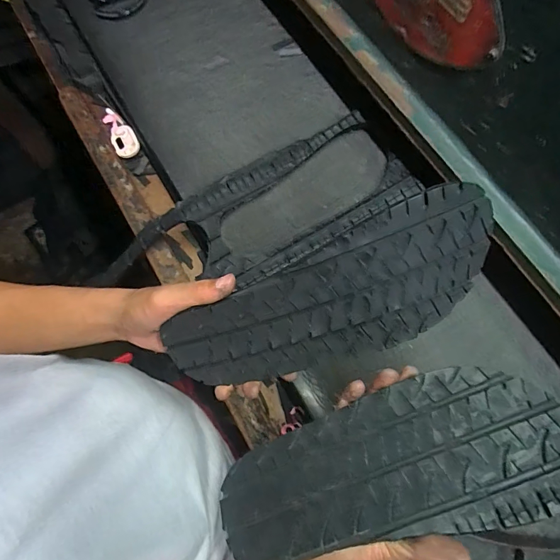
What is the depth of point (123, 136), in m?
0.653
